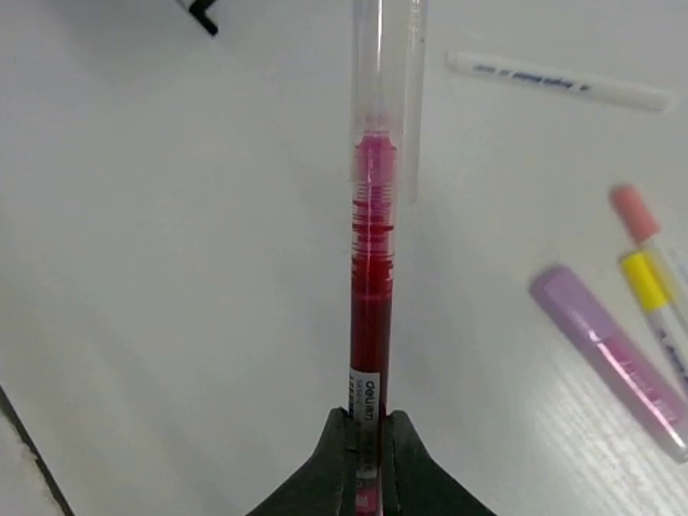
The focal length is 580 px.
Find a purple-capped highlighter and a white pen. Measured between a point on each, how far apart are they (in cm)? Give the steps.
Purple-capped highlighter: at (559, 291), depth ≈ 30.6 cm
White pen: at (588, 87), depth ≈ 31.7 cm
Difference across the image ≈ 11.5 cm
Depth difference = 31.7 - 30.6 = 1.1 cm
Total distance = √(difference across the image² + depth difference²) = √(11.5² + 1.1²) = 11.6 cm
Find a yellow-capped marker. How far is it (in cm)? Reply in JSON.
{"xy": [638, 269], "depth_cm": 30.0}
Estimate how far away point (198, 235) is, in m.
0.370
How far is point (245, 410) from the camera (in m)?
0.357
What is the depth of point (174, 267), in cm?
37.4
